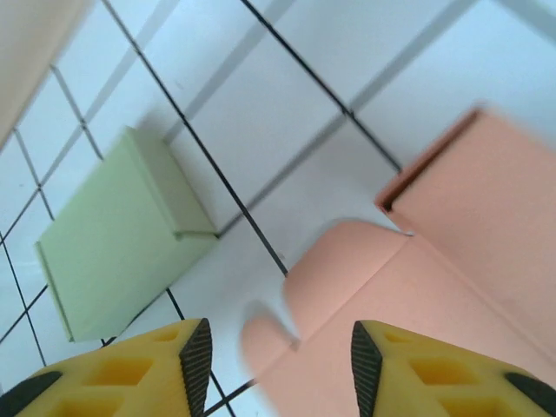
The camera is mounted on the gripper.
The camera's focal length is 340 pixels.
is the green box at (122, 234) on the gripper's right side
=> nope
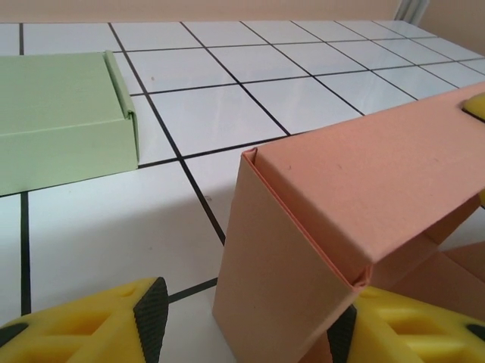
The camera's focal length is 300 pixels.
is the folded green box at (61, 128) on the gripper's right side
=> nope
